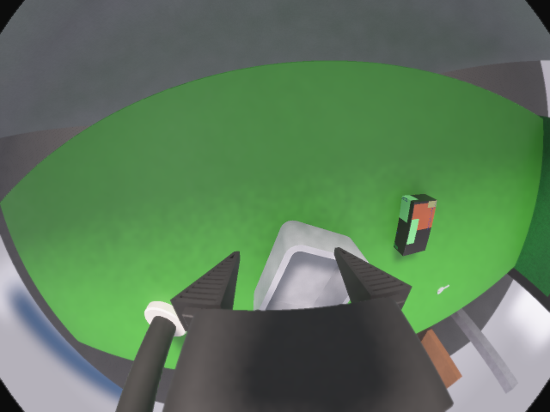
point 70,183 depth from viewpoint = 8.5 inches
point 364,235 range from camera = 10.6 inches
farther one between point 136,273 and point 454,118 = Point 136,273
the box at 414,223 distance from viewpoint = 9.2 inches
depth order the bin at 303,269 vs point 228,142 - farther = The bin at 303,269
